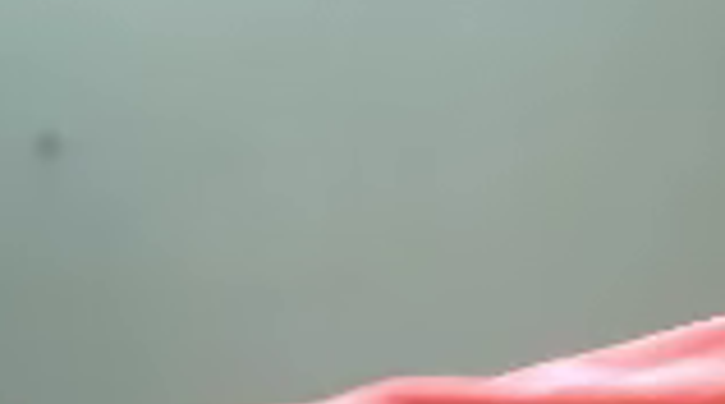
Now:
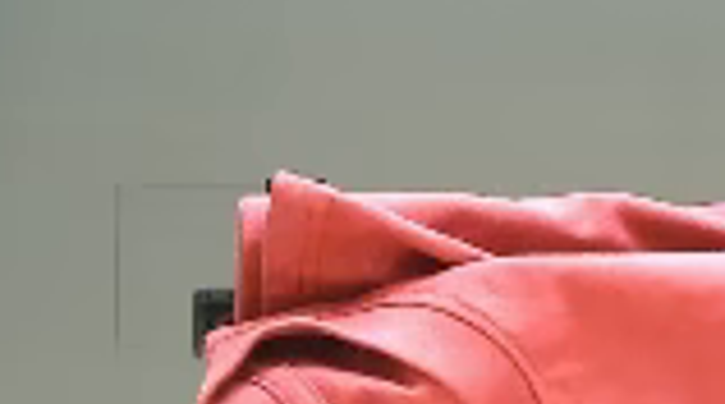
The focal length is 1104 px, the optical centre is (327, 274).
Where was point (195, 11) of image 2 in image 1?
[30, 307]
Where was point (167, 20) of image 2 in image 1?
[8, 320]
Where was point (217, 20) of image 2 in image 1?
[50, 310]
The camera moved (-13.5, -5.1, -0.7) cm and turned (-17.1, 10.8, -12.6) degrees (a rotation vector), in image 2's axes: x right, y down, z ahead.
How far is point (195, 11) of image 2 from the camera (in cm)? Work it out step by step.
Same point in image 1: (30, 307)
Lens distortion: small
Without the rotation = (30, 307) rotated by (17.1, -10.8, 12.6) degrees = (-190, -139)
Parallax in x = -190 - 195 = -385 px
Pixels from centre = -190 - 327 = -517 px
Depth = (focal length * move right - pixels from centre * move ahead) / parallax = (1104 * (-13.5) - (-517) * (-0.7)) / (-385) = (-14904 - 361.9) / (-385) = -15265.9 / (-385) = 39.7 cm
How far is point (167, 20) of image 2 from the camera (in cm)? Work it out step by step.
Same point in image 1: (8, 320)
Lens distortion: small
Without the rotation = (8, 320) rotated by (17.1, -10.8, 12.6) degrees = (-218, -131)
Parallax in x = -218 - 167 = -385 px
Pixels from centre = -218 - 327 = -545 px
Depth = (focal length * move right - pixels from centre * move ahead) / parallax = (1104 * (-13.5) - (-545) * (-0.7)) / (-385) = (-14904 - 381.5) / (-385) = -15285.5 / (-385) = 39.7 cm
